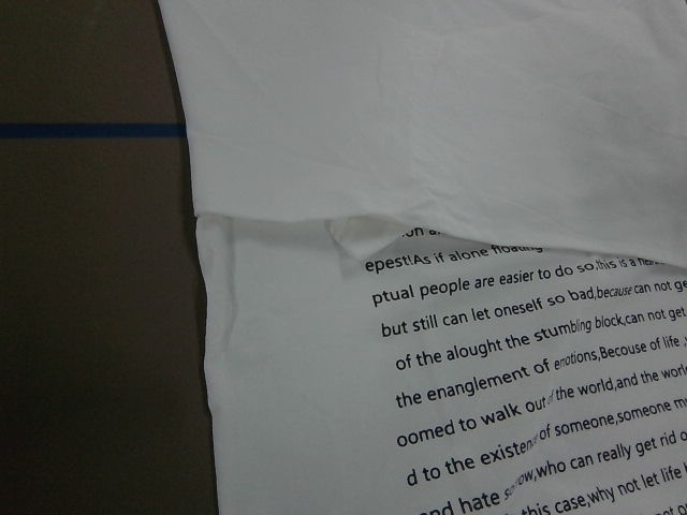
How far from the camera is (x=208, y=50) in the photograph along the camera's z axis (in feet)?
1.121

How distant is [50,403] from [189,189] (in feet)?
0.459

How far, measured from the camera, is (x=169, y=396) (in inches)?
10.63

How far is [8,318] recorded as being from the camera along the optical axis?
0.847 ft

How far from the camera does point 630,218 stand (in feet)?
1.348

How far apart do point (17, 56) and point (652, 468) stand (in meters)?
0.494

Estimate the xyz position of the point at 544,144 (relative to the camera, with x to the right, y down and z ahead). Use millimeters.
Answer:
(165, -95, 410)

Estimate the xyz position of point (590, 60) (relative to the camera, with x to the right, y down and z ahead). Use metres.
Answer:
(0.229, -0.185, 0.462)

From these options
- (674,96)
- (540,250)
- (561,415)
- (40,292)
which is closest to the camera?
(40,292)

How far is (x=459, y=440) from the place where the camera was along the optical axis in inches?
12.15

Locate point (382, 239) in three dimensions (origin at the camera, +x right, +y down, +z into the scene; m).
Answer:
(0.026, -0.014, 0.336)

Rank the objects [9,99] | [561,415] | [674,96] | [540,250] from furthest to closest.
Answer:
[674,96] > [540,250] > [561,415] > [9,99]

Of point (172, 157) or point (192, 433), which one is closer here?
point (192, 433)

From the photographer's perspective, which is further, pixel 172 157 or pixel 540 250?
pixel 540 250

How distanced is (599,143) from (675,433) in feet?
0.780

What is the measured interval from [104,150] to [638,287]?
0.398 meters

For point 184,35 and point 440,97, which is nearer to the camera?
point 184,35

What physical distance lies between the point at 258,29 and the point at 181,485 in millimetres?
302

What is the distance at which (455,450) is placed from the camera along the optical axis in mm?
306

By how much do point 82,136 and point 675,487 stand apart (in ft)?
1.493

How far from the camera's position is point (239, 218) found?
31.0 cm

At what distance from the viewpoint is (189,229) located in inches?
11.83

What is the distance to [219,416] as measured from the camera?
0.273 metres
